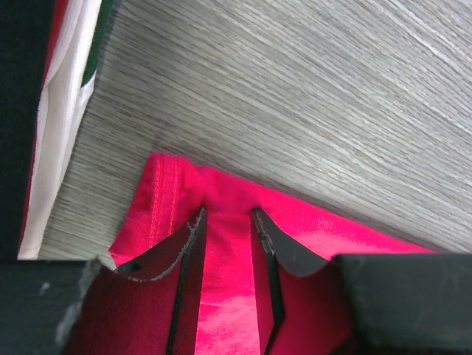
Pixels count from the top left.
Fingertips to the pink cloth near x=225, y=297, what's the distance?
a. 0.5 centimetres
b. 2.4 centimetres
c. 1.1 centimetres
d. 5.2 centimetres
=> d. 5.2 centimetres
